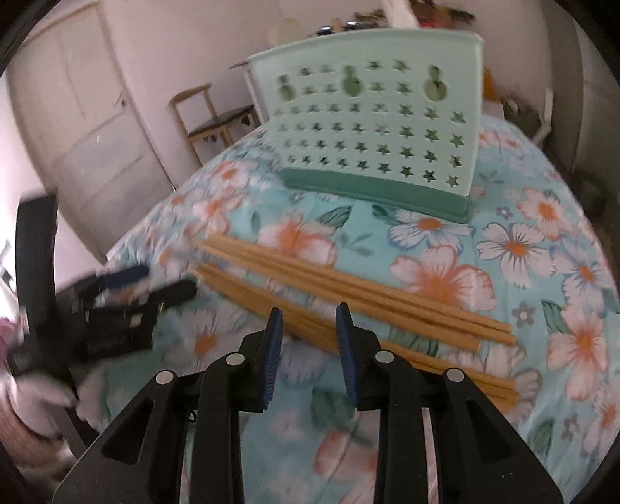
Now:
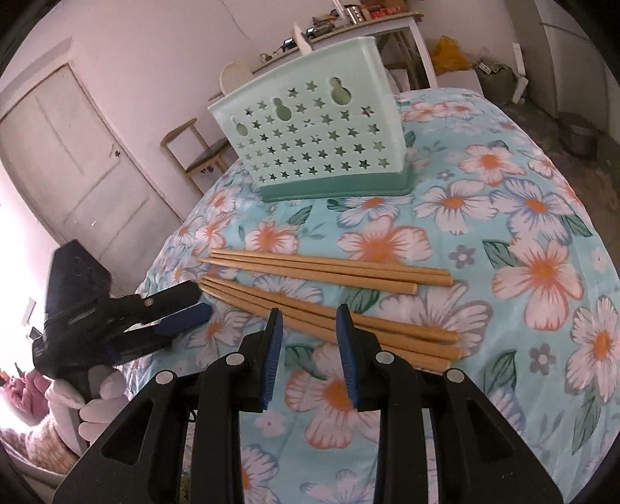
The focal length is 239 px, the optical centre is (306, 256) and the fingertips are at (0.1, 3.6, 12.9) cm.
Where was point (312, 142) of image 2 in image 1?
[375, 132]
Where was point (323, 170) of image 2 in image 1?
[376, 168]
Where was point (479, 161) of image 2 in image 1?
[537, 208]
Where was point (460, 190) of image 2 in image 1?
[522, 236]
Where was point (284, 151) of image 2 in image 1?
[333, 132]
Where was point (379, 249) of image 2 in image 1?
[439, 287]
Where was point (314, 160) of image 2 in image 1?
[369, 154]
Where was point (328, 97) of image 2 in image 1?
[418, 85]
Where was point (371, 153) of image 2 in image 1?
[443, 166]
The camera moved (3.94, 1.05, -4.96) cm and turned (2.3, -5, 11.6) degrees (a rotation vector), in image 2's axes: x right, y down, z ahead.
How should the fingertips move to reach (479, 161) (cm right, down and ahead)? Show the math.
In image 1: (537, 208)
Lens distortion: too large to triangulate
Depth ≈ 16.5 cm
Right of the camera ≈ 16.0 cm
Down from the camera ≈ -8.8 cm
From the fingertips = (right, down, depth) - fingertips = (16.0, -8.8, 16.5) - (0.1, 3.6, 12.9) = (15.9, -12.4, 3.6) cm
If I closed now, would that point be between the fingertips? no
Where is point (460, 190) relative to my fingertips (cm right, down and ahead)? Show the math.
In image 1: (522, 236)
Lens distortion: too large to triangulate
Depth ≈ 15.9 cm
Right of the camera ≈ 12.4 cm
Down from the camera ≈ -5.3 cm
From the fingertips = (right, down, depth) - fingertips = (12.4, -5.3, 15.9) - (0.1, 3.6, 12.9) = (12.3, -8.9, 3.0) cm
If I closed now, would that point be between the fingertips? no
